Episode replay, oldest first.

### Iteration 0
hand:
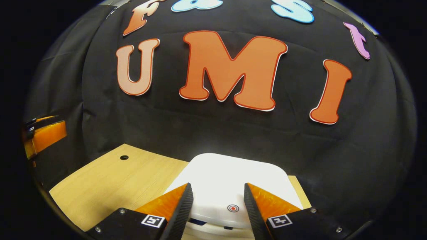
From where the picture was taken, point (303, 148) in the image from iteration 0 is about 0.468 m away.

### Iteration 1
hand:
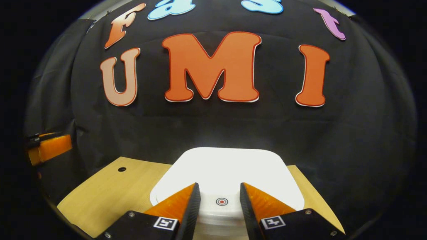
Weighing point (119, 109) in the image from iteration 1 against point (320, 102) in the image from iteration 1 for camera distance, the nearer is point (320, 102) in the image from iteration 1.
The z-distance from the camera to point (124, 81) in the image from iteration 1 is 0.479 m.
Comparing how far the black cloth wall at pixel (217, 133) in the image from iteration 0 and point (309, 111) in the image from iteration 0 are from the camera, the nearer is point (309, 111) in the image from iteration 0.
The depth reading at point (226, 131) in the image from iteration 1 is 0.521 m.
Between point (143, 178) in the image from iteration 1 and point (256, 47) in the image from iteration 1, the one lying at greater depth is point (143, 178) in the image from iteration 1.
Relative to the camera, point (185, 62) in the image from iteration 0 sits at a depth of 0.427 m.
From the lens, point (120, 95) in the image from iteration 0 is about 0.579 m away.
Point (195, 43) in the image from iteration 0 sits 0.383 m from the camera.
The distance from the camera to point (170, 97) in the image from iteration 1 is 0.486 m.
